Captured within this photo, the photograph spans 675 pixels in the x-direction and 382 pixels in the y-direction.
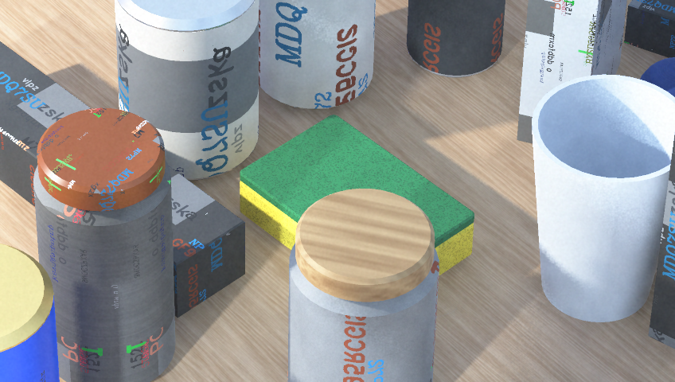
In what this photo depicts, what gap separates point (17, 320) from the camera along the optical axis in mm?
1315

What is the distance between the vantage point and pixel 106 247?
4.460ft

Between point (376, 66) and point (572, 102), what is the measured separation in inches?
7.58

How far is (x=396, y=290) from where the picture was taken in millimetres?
1352

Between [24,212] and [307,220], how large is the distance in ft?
0.705

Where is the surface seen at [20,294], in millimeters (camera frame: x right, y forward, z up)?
(-144, 1328, -47)

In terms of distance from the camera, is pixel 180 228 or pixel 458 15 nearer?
pixel 180 228

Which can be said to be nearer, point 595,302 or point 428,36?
point 595,302

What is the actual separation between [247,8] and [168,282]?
163mm

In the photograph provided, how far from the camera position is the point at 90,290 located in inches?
54.29

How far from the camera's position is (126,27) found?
1491mm

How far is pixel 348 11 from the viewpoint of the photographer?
154.4 cm

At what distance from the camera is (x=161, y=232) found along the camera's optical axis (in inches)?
54.18

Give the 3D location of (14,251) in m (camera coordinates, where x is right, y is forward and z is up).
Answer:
(-0.149, 1.348, -0.028)

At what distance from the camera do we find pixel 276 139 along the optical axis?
5.161 feet

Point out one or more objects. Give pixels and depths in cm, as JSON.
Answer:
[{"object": "cup", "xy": [598, 213], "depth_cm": 141.4}]

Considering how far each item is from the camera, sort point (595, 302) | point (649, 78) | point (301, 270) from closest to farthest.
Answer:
1. point (301, 270)
2. point (595, 302)
3. point (649, 78)

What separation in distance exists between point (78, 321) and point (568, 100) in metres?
0.267
